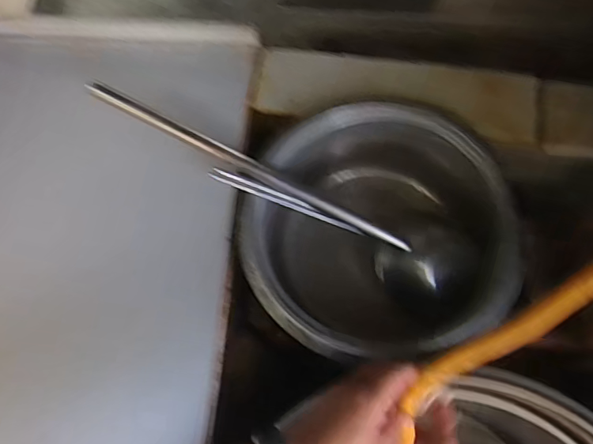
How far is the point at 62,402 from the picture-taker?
2.203ft

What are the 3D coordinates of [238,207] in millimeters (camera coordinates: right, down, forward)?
(-78, -20, 689)

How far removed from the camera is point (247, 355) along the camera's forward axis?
83.9cm

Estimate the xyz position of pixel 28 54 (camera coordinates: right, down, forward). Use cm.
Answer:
(-41.1, -25.7, 79.3)

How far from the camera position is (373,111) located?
0.72 meters

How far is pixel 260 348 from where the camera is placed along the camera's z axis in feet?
2.74

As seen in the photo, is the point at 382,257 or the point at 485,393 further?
the point at 382,257

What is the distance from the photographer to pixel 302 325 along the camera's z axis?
0.63 metres

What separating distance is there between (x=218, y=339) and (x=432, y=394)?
273mm

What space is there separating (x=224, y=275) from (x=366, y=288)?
0.754 ft

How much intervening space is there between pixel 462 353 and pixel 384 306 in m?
0.34

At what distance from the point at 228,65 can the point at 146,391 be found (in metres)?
0.49

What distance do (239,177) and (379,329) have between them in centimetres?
30.8

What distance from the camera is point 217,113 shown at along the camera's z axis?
2.598ft

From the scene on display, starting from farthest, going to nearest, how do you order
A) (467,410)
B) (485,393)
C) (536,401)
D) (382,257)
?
(467,410)
(382,257)
(485,393)
(536,401)

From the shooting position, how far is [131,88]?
2.598 feet

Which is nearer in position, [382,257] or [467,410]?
[382,257]

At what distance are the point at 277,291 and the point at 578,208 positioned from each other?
0.49m

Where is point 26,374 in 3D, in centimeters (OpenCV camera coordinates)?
(-36.2, 20.6, 68.7)

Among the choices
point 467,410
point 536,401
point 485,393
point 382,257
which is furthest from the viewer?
point 467,410

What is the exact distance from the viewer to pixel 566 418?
0.56 metres

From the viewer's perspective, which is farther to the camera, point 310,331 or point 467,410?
point 467,410

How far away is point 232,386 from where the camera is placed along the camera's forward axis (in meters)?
0.83
